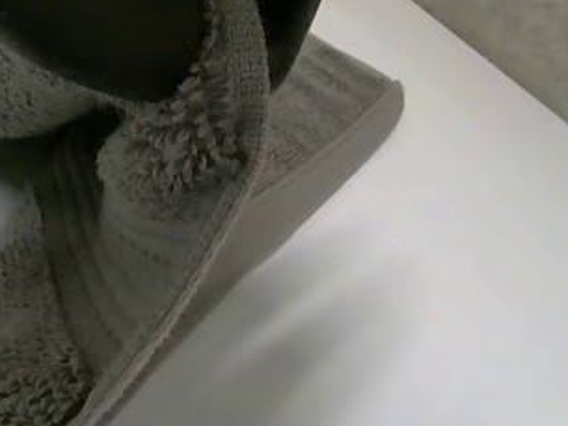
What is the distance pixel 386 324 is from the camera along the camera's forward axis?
360 millimetres

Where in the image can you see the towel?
[21,421]

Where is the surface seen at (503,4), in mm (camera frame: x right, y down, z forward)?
(199, -190, 665)

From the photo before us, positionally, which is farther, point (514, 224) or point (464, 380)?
point (514, 224)

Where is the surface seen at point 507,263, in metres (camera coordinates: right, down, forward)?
(0.130, 0.029, 0.443)

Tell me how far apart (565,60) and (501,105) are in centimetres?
9.2

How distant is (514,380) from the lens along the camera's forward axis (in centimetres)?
37.9

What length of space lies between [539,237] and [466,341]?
0.439ft

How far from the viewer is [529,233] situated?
479 mm

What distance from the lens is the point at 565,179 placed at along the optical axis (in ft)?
1.854

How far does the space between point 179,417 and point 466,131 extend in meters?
0.343

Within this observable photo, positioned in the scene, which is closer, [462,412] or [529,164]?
[462,412]

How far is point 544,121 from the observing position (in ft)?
2.063

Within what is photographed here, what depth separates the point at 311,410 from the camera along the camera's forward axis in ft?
1.010

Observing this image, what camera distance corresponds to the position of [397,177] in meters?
0.449

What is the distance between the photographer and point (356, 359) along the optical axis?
336 millimetres

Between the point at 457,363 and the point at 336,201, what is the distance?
0.102 meters
